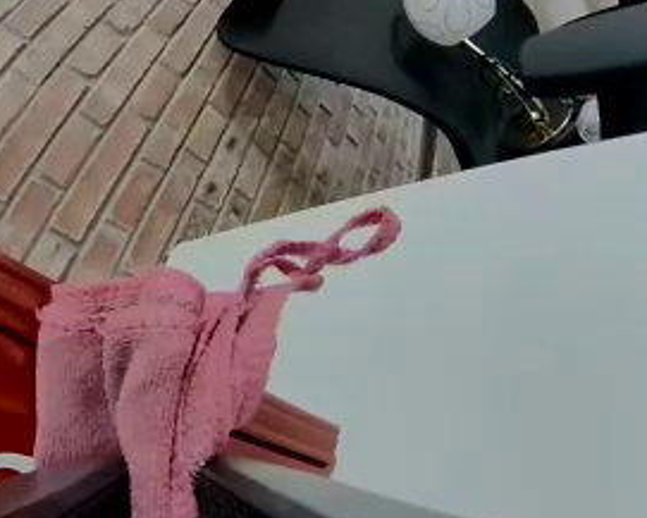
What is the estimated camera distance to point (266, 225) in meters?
0.383

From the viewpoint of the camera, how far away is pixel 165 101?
523 millimetres

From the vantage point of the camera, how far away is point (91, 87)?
425 mm

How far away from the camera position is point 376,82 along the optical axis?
22.02 inches

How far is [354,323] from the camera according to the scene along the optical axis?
25.8 centimetres

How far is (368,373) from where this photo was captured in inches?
9.12

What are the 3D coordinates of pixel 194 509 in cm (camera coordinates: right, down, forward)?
(-3.1, 7.2, 8.5)

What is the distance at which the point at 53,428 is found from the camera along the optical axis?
0.079 metres

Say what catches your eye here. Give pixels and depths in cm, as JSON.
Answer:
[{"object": "cloth", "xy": [158, 378], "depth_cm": 8.7}]

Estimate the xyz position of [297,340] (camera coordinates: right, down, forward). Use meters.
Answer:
(-0.018, 0.061, 0.276)

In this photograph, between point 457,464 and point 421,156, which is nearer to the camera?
point 457,464

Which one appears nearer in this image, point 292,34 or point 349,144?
point 292,34

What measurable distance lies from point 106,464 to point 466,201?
250 millimetres

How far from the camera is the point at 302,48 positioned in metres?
0.549

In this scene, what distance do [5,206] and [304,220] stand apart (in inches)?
14.44

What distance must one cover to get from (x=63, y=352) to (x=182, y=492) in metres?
0.054

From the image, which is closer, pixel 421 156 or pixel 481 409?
pixel 481 409
